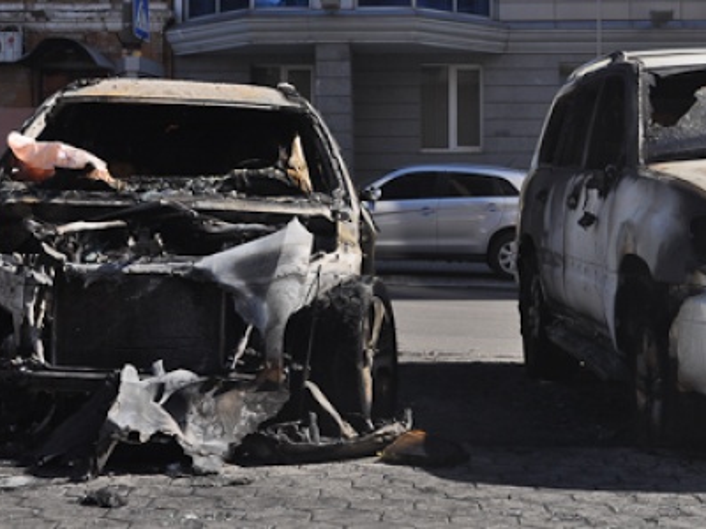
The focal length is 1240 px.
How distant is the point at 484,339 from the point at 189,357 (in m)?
5.55

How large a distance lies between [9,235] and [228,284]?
124 cm

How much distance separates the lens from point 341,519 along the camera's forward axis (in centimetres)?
433

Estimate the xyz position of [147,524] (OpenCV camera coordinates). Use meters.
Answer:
(-0.70, 0.88, 4.24)

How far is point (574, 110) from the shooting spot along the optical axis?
7.58 m

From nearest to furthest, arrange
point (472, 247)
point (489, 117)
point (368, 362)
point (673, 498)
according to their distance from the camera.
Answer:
point (673, 498), point (368, 362), point (472, 247), point (489, 117)

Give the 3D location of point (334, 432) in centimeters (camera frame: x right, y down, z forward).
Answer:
(-8, 72, 530)

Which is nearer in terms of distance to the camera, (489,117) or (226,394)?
(226,394)

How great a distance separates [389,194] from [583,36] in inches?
318

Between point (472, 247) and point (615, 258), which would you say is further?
point (472, 247)

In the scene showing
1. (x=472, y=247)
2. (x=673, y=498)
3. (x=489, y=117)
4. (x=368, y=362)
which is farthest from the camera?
(x=489, y=117)

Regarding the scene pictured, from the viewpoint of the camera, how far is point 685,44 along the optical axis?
24.5 metres

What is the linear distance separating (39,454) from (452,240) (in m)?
13.3

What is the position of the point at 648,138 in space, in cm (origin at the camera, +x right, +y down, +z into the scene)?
(147, -63, 610)

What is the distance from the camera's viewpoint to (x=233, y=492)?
15.3 feet

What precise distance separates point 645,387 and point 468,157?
19.8 metres

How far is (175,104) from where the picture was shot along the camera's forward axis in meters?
6.93

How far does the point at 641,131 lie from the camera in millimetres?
6149

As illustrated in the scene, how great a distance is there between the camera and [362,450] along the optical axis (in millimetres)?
5257

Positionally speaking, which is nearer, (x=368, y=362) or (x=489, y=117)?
(x=368, y=362)

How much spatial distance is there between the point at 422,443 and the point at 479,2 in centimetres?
2019

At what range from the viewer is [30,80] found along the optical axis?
2502cm

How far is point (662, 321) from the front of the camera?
17.2 feet
